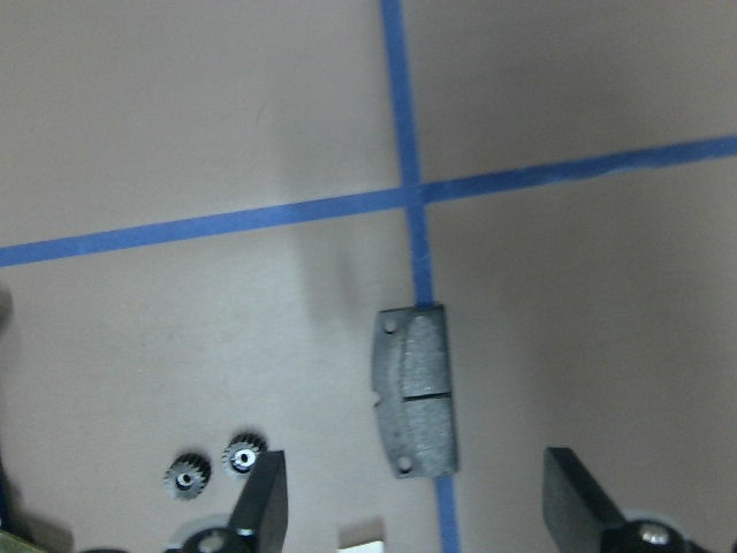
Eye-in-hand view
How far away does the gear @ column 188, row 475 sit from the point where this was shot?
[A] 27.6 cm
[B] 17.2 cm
[A]
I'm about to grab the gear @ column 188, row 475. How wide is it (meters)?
0.025 m.
